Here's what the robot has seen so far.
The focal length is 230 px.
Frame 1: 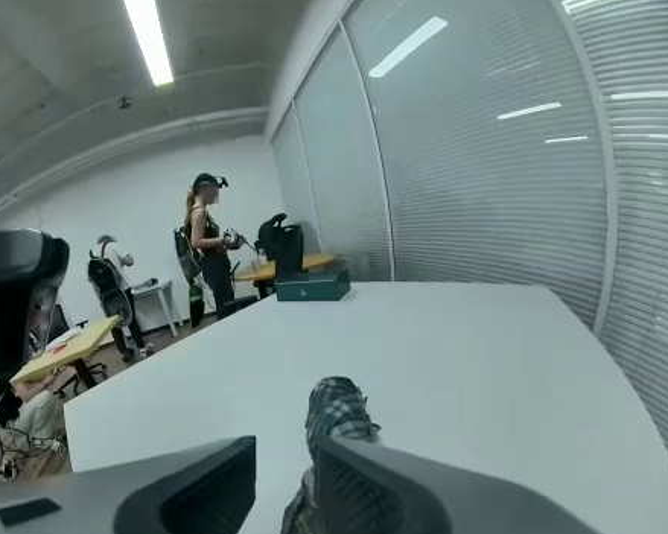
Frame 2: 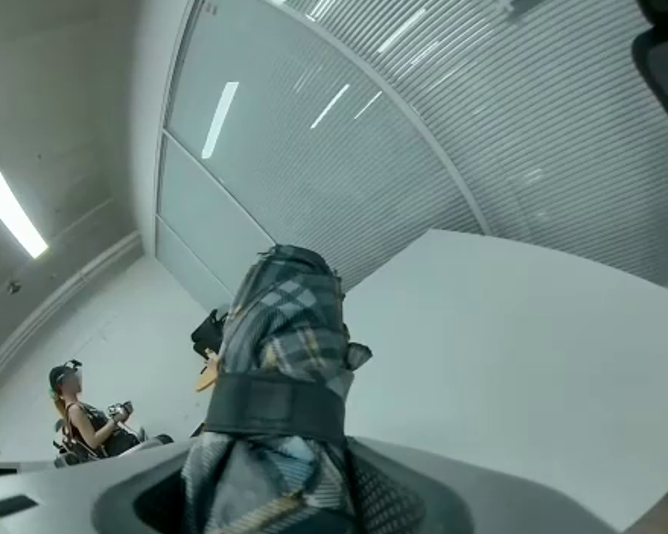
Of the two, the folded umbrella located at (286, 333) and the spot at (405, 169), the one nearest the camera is the folded umbrella located at (286, 333).
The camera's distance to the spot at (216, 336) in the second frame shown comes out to 1.080 m.
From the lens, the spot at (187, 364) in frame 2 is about 2.341 m away.
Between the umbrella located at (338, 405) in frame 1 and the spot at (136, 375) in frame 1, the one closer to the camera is the umbrella located at (338, 405) in frame 1.
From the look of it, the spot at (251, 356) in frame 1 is 0.436 m from the camera.
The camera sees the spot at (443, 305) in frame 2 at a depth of 0.501 m.
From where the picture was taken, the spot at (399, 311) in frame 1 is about 0.594 m away.
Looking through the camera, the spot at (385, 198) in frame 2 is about 1.071 m away.
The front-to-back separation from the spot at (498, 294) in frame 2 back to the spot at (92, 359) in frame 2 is 1.197 m.
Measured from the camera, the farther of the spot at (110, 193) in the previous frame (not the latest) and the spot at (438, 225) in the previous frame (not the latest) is the spot at (110, 193) in the previous frame (not the latest).
